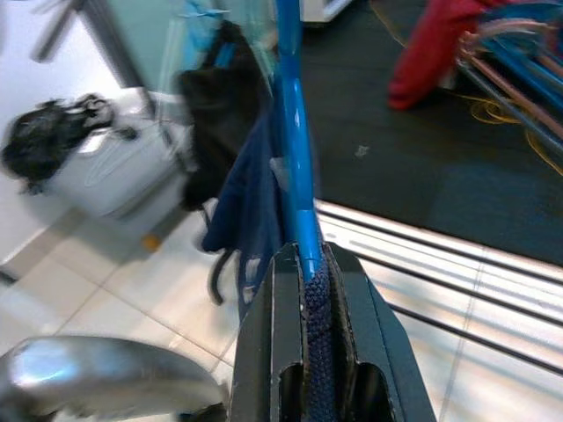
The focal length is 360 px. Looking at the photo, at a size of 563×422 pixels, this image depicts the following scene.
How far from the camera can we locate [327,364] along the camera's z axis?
7.2 cm

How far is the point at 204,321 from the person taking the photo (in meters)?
1.100

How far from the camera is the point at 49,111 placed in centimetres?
110.4

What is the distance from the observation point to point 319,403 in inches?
2.84

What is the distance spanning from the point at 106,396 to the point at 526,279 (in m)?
1.008

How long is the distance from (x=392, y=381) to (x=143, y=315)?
122.7 centimetres

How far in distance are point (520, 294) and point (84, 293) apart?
4.527 feet

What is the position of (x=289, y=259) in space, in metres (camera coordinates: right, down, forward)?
(0.002, 0.014, 0.095)

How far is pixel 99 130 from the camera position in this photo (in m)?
1.163

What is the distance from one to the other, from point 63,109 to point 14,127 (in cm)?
14.8

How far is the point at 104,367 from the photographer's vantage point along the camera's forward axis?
1.373 ft

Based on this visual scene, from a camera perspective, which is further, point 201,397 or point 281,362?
point 201,397

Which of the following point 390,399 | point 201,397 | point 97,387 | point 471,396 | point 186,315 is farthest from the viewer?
point 186,315

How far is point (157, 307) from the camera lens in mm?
1163

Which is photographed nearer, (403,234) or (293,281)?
(293,281)

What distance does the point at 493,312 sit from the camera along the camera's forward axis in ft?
3.005

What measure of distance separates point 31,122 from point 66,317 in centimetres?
65.0

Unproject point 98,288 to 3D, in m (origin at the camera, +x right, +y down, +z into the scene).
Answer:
(-0.655, 0.296, 1.270)

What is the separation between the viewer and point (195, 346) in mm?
1046

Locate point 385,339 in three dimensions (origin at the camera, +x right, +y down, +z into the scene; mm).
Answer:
(20, 26, 70)

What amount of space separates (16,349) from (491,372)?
0.931 meters

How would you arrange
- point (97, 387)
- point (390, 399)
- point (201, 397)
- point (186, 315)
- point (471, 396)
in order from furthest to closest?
point (186, 315), point (471, 396), point (201, 397), point (97, 387), point (390, 399)

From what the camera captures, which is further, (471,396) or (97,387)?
(471,396)
